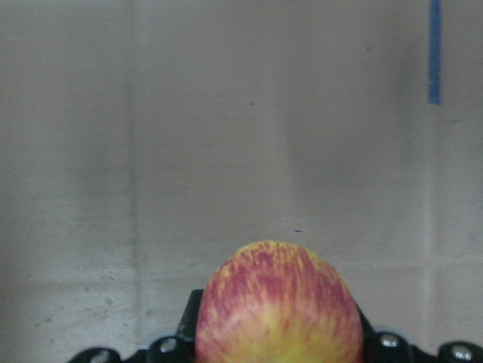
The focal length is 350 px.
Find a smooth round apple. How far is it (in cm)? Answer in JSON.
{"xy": [277, 305], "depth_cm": 11.4}
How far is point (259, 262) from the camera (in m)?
0.130
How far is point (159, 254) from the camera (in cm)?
28.8
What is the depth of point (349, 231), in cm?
29.3
